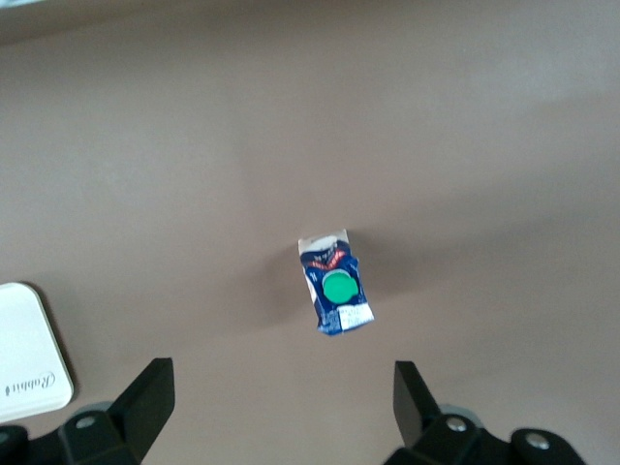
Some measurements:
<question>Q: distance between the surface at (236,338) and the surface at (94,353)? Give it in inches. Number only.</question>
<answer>9.3</answer>
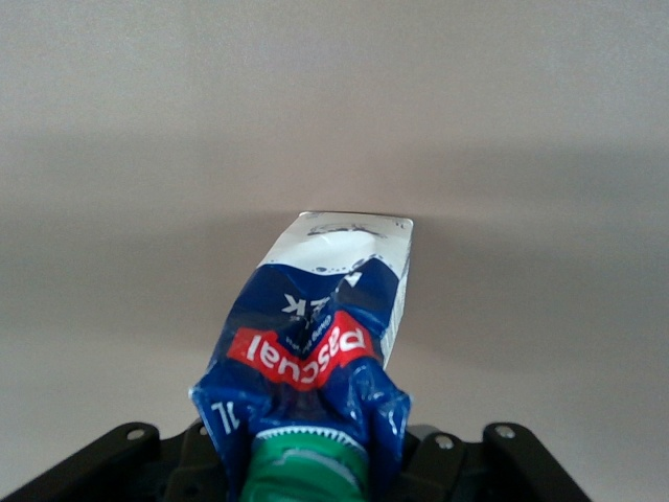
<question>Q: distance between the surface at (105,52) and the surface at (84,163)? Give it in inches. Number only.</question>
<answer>2.9</answer>
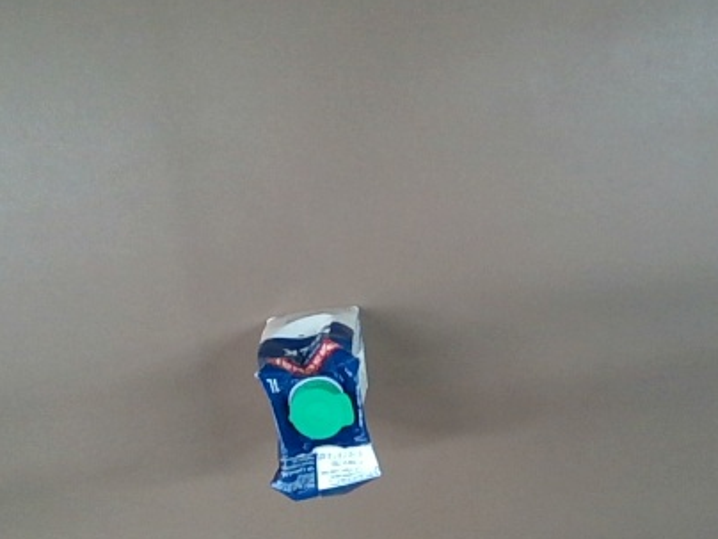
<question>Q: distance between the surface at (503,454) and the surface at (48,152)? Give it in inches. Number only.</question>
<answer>17.6</answer>
